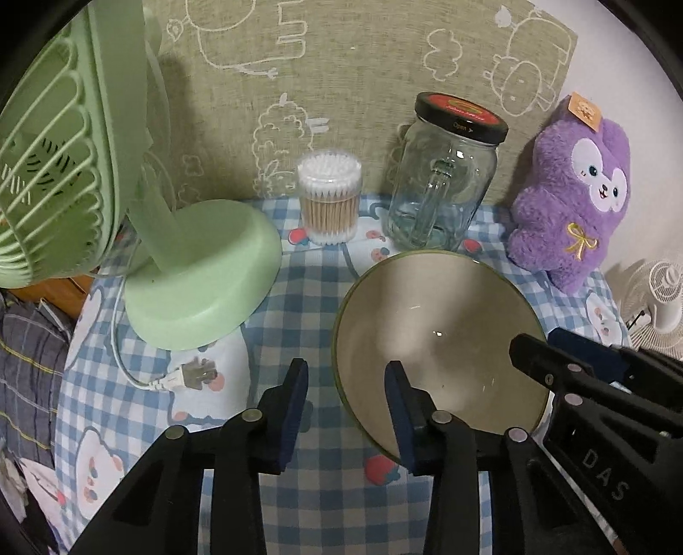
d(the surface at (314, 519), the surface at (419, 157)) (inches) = 10.0
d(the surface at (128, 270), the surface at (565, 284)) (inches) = 18.3
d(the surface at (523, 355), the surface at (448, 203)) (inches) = 4.8
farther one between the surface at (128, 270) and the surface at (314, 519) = surface at (128, 270)
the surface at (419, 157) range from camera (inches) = 6.3
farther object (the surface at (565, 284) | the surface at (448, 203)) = surface at (565, 284)
